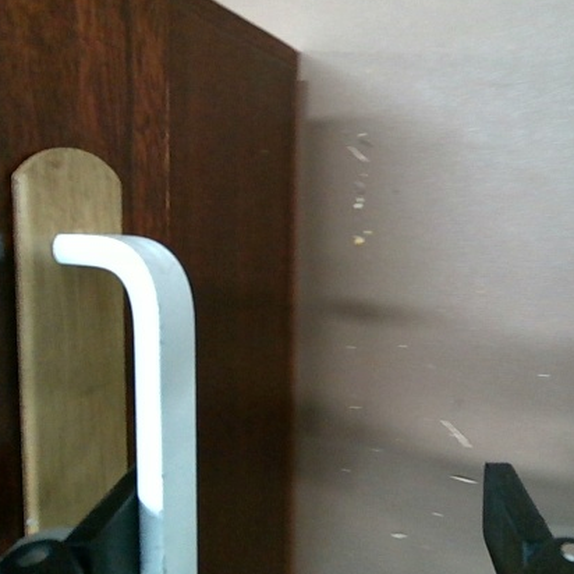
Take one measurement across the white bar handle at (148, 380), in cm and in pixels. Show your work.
True span ≈ 8.7 cm
Edges: (112, 235), (197, 571)
Span in the image = √((197 - 112)² + (571 - 235)²) = 347 px
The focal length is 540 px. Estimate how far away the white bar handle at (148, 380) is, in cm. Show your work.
Depth = focal length · true span / span in the image = 540 · 8.7 / 347 = 13.5 cm
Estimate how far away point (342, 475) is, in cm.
28.3
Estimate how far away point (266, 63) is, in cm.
24.6
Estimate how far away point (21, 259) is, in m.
0.132
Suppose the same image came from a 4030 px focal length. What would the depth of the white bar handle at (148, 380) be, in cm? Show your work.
Depth = focal length · true span / span in the image = 4030 · 8.7 / 347 = 101.0 cm
